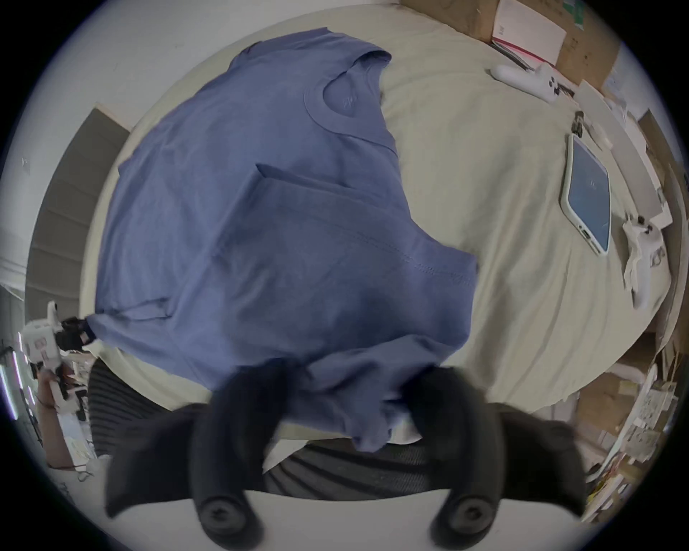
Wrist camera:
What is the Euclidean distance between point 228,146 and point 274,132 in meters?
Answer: 0.042 m
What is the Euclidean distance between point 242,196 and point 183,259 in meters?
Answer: 0.071 m
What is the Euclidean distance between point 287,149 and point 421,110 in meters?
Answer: 0.118 m
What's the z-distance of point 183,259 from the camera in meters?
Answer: 0.131 m
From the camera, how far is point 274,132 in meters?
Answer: 0.130 m
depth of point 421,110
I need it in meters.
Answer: 0.129 m
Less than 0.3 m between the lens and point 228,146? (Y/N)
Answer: Y
